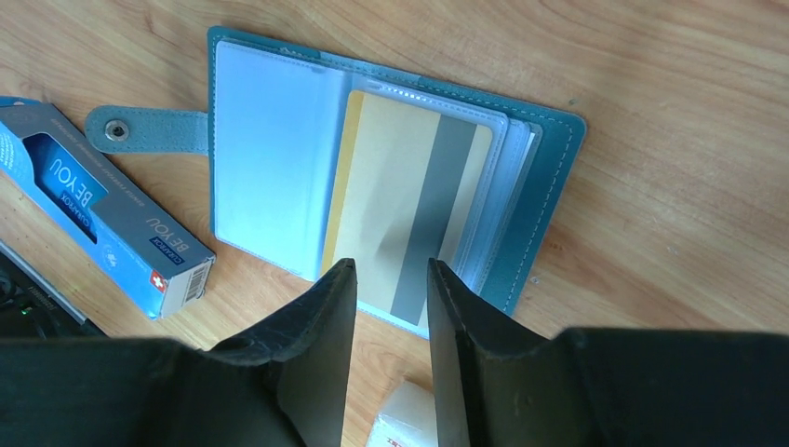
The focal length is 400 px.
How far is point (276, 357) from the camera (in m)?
0.06
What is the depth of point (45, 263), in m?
0.34
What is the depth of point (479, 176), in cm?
13.6
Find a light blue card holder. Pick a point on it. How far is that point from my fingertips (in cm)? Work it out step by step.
Where the fingertips would meet: at (374, 269), depth ≈ 14.9 cm
Light blue card holder: at (283, 83), depth ≈ 15.9 cm
Forward = object depth - fingertip depth = 15.9 - 14.9 = 1.0 cm
Right of the fingertips ≈ -3.7 cm
Down from the fingertips ≈ -7.3 cm
Distance = √(forward² + right² + down²) = √(1.0² + (-3.7)² + (-7.3)²) = 8.2 cm
